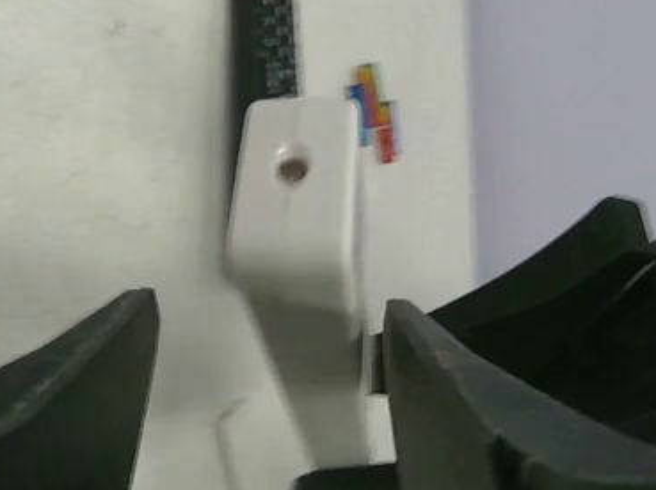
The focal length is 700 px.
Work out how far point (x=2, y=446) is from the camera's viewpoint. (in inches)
2.8in.
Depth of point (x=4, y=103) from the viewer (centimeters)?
20.8cm.
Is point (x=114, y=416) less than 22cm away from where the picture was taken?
Yes.
